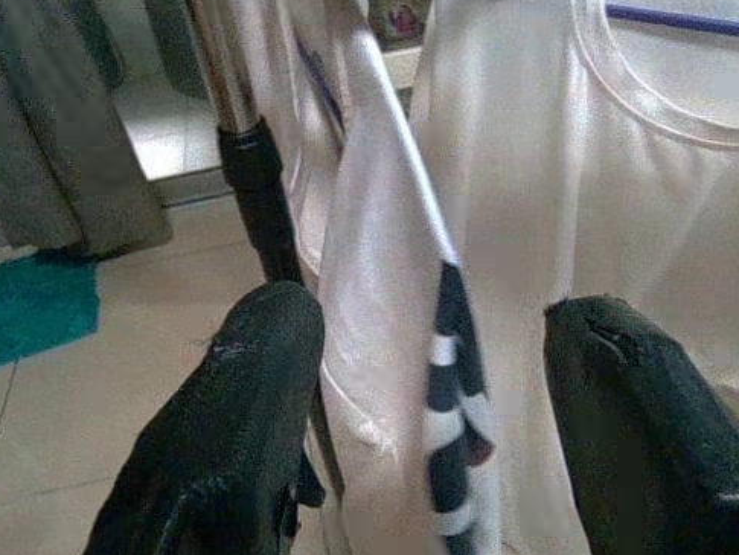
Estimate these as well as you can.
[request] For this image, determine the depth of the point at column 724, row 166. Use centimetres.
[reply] approximately 40.1 centimetres
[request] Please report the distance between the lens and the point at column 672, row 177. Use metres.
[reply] approximately 0.424 metres
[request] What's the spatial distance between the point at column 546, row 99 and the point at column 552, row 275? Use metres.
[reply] approximately 0.155 metres
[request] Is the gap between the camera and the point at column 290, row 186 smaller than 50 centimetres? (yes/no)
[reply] yes
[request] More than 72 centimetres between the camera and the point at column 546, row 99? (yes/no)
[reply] no
